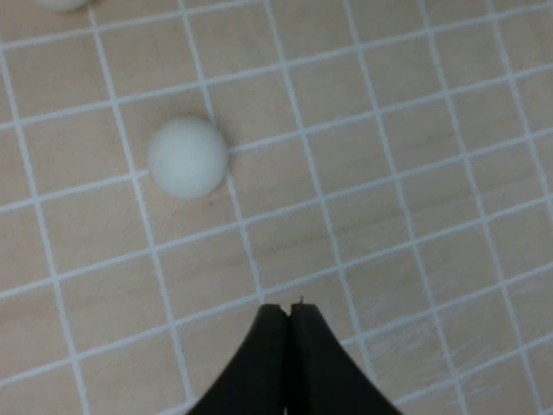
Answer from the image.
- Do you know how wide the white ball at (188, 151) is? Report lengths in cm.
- Somewhere near 3.8 cm.
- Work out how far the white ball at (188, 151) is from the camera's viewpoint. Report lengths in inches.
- Close to 9.7 in.
